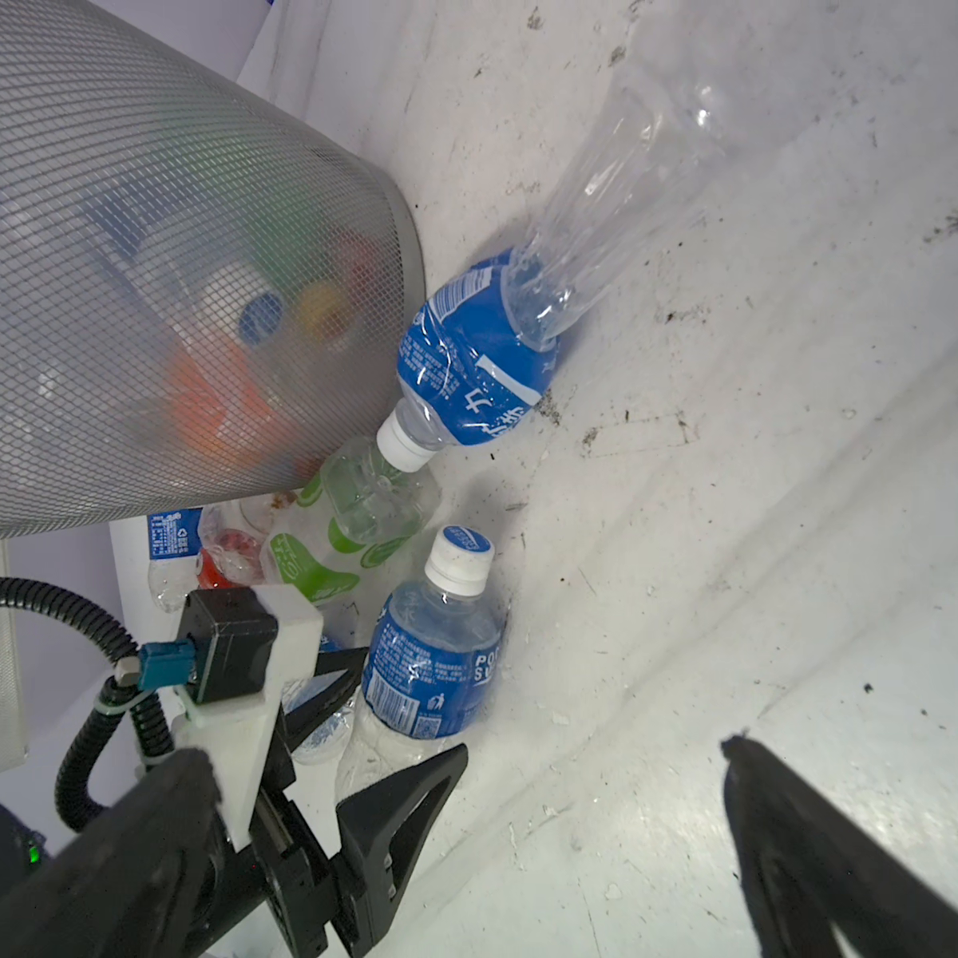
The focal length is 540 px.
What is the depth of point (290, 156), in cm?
26.5
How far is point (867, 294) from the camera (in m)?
0.180
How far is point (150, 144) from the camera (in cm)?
20.6
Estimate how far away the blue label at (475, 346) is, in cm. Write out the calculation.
Real span ≈ 6.3 cm
Opposite edges: (439, 290), (521, 418)
Span in the image = √((521 − 439)² + (418 − 290)²) = 152 px
Depth = focal length × real span ÷ span in the image = 540 × 6.3 ÷ 152 = 22.4 cm
